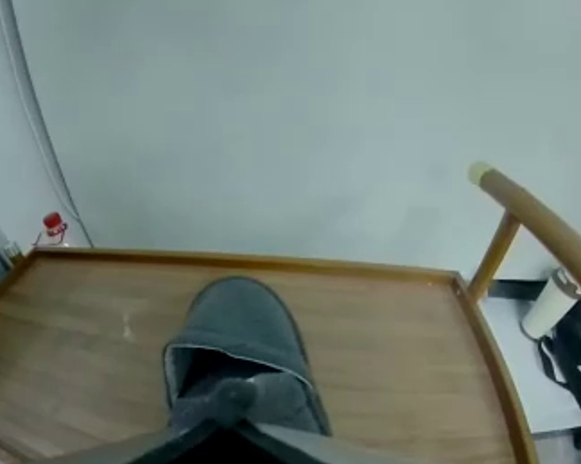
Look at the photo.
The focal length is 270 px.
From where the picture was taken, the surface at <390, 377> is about 22 centimeters away.
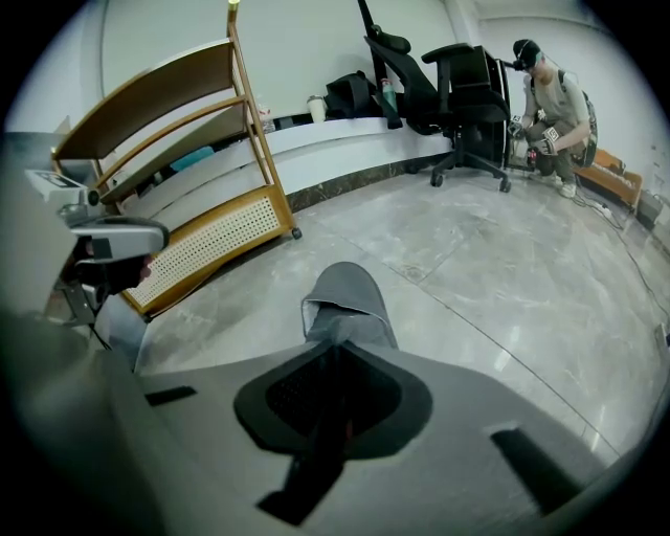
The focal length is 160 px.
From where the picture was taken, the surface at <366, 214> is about 58 centimeters away.
